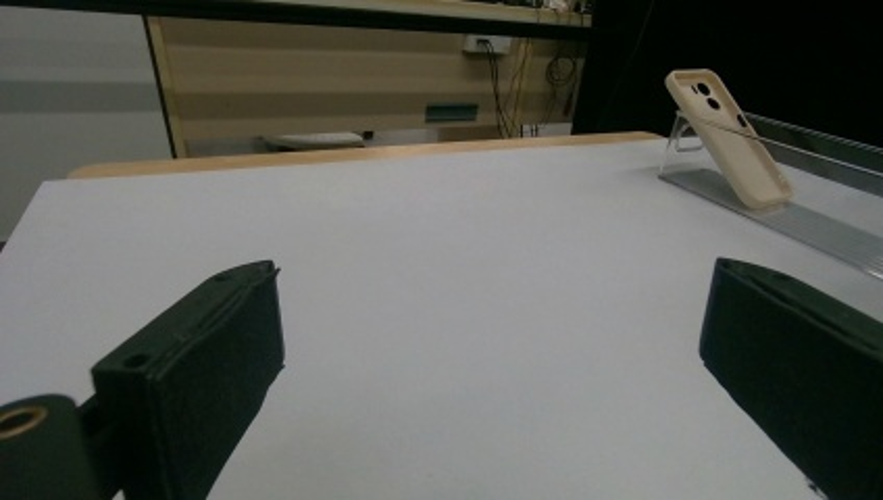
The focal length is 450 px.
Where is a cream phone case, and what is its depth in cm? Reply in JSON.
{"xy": [694, 86], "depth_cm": 50.5}
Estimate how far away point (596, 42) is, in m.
1.547
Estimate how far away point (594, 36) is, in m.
1.489
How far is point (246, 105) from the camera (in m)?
1.349
